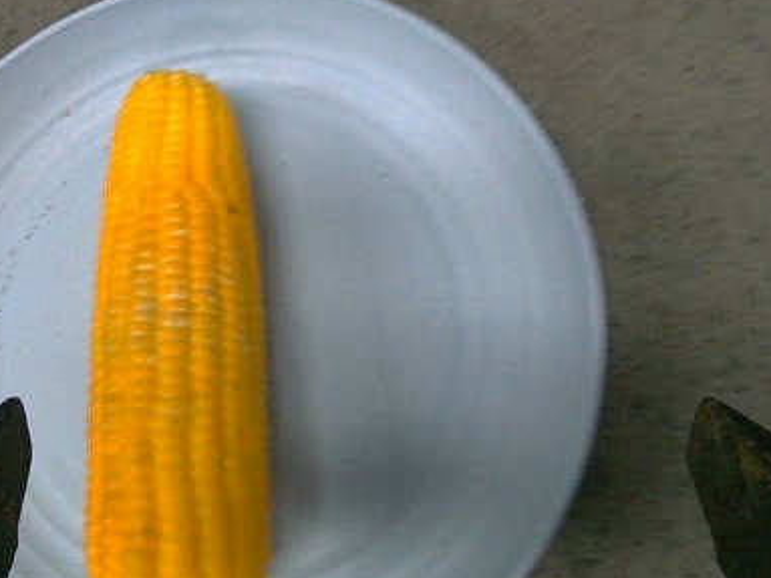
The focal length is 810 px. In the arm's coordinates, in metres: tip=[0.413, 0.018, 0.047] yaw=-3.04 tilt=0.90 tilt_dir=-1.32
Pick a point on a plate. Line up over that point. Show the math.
Plate: pixel (439, 329)
Spot straight below the gripper: (390, 490)
Gap right in the picture ≈ 0.017 m
Gap up in the picture ≈ 0.047 m
Picture right, in the arm's axes = (cos(yaw), sin(yaw)) = (cos(-3.04), sin(-3.04)) = (-0.995, -0.101)
Picture up, in the arm's axes = (-sin(yaw), cos(yaw)) = (0.101, -0.995)
Move = gap right * picture right + gap up * picture up = 0.017 * (-0.995, -0.101) + 0.047 * (0.101, -0.995) = (-0.012, -0.048) m
Goal = tip + move = (0.413, 0.018) + (-0.012, -0.048) = (0.401, -0.030) m
Length of the move = sqrt((-0.012)^2 + (-0.048)^2) = 0.049 m
Lined up before moving (within 0.02 m)? 0.049 >= 0.02, so no
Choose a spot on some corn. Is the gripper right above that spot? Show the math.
Corn: pixel (180, 502)
Spot straight below the gripper: (390, 490)
Gap right in the picture ≈ -0.048 m
Gap up in the picture ≈ -0.006 m
Picture right, in the arm's axes = (cos(yaw), sin(yaw)) = (cos(-3.04), sin(-3.04)) = (-0.995, -0.101)
Picture up, in the arm's axes = (-sin(yaw), cos(yaw)) = (0.101, -0.995)
Move = gap right * picture right + gap up * picture up = -0.048 * (-0.995, -0.101) + (-0.006) * (0.101, -0.995) = (0.047, 0.011) m
Goal = tip + move = (0.413, 0.018) + (0.047, 0.011) = (0.460, 0.029) m
Length of the move = sqrt(0.047^2 + 0.011^2) = 0.048 m
Lined up (within 0.02 m)? 0.048 >= 0.02, so no
